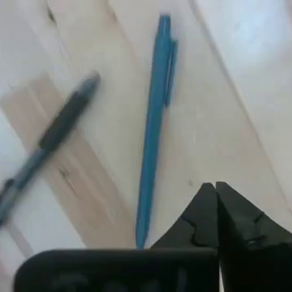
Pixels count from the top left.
**Estimate the camera's range to the black pen at (x=33, y=162). Measure in inches. No need to be exact. Digits only.**
7

**Estimate the left/right move needed to align the gripper with the black pen at (x=33, y=162). Measure in inches. No need to be exact. Digits only. Use signs: + is right.**
-4

**In gripper coordinates, how is the blue pen at (x=153, y=122) offset from the fingertips (inches)? No need to be exact. Digits only. Use signs: + is right and down and forward.**
(-1, -1, 2)

